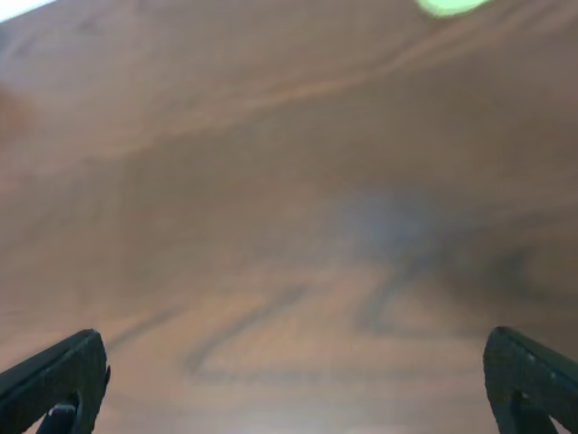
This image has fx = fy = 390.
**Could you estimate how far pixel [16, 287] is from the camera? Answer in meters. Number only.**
0.380

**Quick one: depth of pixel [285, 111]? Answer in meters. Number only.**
0.374

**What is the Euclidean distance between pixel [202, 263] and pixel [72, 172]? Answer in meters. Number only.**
0.208

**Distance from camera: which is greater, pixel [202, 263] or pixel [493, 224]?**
pixel [202, 263]

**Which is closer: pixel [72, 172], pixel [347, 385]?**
pixel [347, 385]

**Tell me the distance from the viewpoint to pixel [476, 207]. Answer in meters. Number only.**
0.284

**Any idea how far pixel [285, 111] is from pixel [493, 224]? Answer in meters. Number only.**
0.207

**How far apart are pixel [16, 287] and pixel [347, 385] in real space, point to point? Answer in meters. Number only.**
0.332

